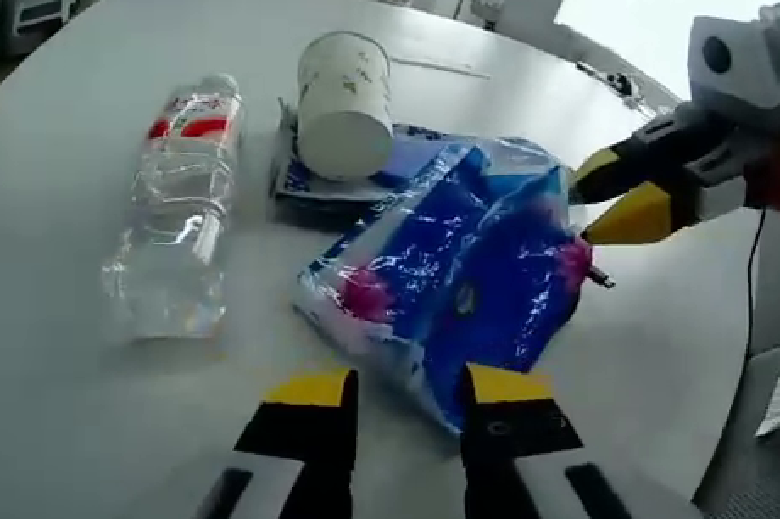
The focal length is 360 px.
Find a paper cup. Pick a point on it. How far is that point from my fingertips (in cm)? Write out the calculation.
Where the fingertips would meet: pixel (401, 349), depth ≈ 12.4 cm
Paper cup: pixel (343, 114), depth ≈ 17.5 cm
Ahead = object depth − fingertip depth = 17.5 − 12.4 = 5.1 cm
Right of the fingertips ≈ -3.1 cm
Down from the fingertips ≈ -10.0 cm
Total distance = √(ahead² + right² + down²) = √(5.1² + (-3.1)² + (-10.0)²) = 11.6 cm
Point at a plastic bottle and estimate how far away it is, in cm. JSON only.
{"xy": [163, 275], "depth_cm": 11.2}
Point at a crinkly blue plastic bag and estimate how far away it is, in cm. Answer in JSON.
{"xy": [463, 270], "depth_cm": 15.3}
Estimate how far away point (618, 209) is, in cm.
15.8
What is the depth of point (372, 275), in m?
0.152
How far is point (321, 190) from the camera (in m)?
0.196
